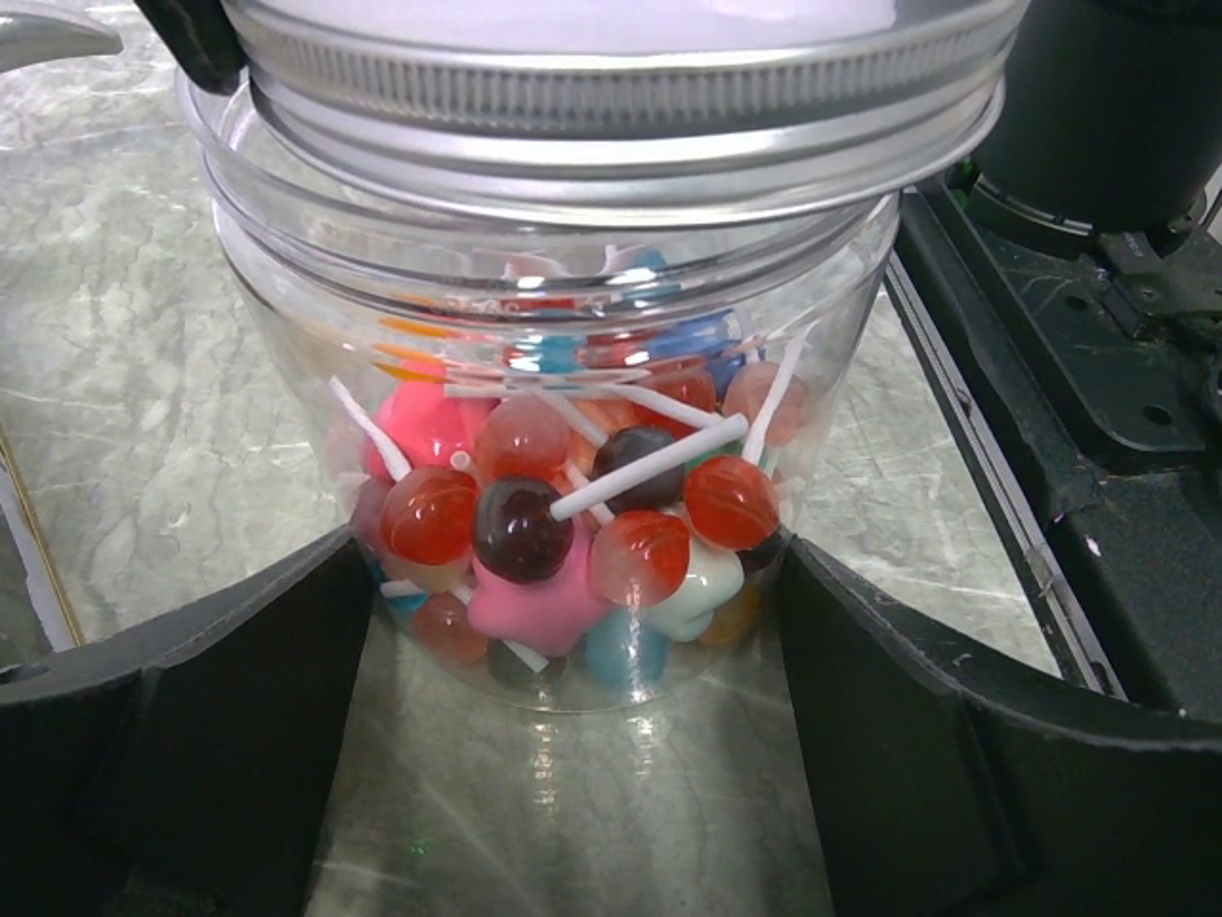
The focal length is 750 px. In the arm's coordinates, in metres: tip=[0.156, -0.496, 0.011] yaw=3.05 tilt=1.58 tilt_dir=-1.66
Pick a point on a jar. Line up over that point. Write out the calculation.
Jar: at (569, 402)
Going straight down, the gripper lands at: (579, 569)
Offset right in the image ≈ 0.003 m
Offset up in the image ≈ -0.025 m, after correcting for the viewing angle (in raw pixels, the point is above the landing spot)
Image right, in the arm's axes = (cos(yaw), sin(yaw)) = (cos(3.05), sin(3.05)) = (-0.996, 0.091)
Image up, in the arm's axes = (-sin(yaw), cos(yaw)) = (-0.091, -0.996)
Move = offset right * image right + offset up * image up = 0.003 * (-0.996, 0.091) + (-0.025) * (-0.091, -0.996) = (-0.001, 0.025) m
New position = tip + move = (0.156, -0.496) + (-0.001, 0.025) = (0.155, -0.471) m
Distance to move = sqrt((-0.001)^2 + 0.025^2) = 0.025 m
Already lined up (within 0.02 m)? 0.025 >= 0.02, so no
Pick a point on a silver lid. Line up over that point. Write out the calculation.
Silver lid: at (587, 134)
Going straight down, the gripper lands at: (579, 569)
Offset right in the image ≈ 0.005 m
Offset up in the image ≈ -0.027 m, after correcting for the viewing angle (in raw pixels, the point is above the landing spot)
Image right, in the arm's axes = (cos(yaw), sin(yaw)) = (cos(3.05), sin(3.05)) = (-0.996, 0.091)
Image up, in the arm's axes = (-sin(yaw), cos(yaw)) = (-0.091, -0.996)
Move = offset right * image right + offset up * image up = 0.005 * (-0.996, 0.091) + (-0.027) * (-0.091, -0.996) = (-0.003, 0.027) m
New position = tip + move = (0.156, -0.496) + (-0.003, 0.027) = (0.153, -0.469) m
Distance to move = sqrt((-0.003)^2 + 0.027^2) = 0.027 m
Already lined up (within 0.02 m)? 0.027 >= 0.02, so no
